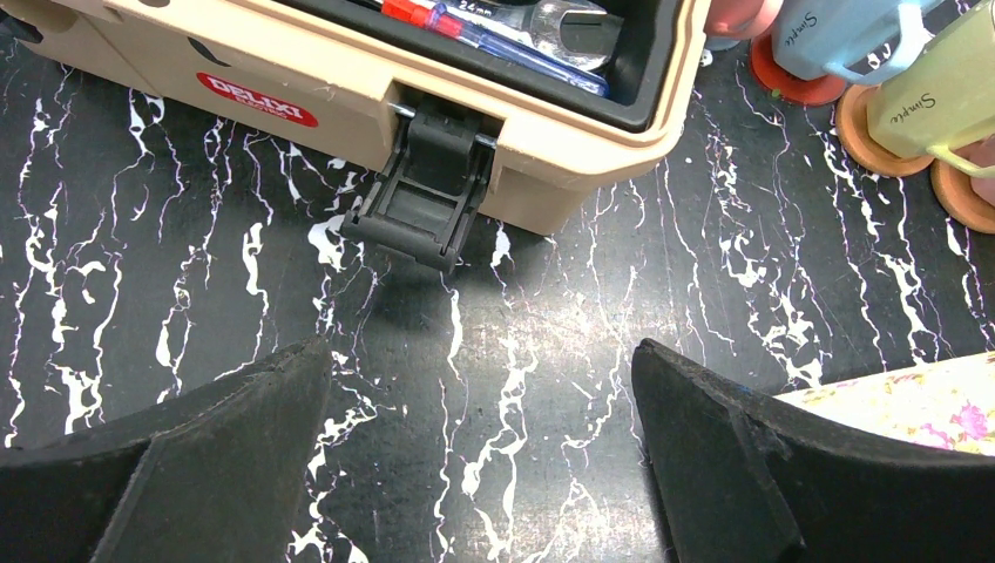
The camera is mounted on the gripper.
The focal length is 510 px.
Does nudging the pink cup near (x=748, y=24) on its left side, as the camera sees it, move it farther or closer, relative to the yellow cup near (x=931, y=108)?
A) closer B) farther
=> A
After a pan to centre the blue cup near (x=831, y=32) that goes twice as far as needed, on which side of centre does the blue cup near (x=831, y=32) end up, right or left?
A) right B) left
=> B
To get closer to the blue cup near (x=831, y=32), which way should the gripper slide sideways in the camera's view, left or right?
A) right B) left
=> A
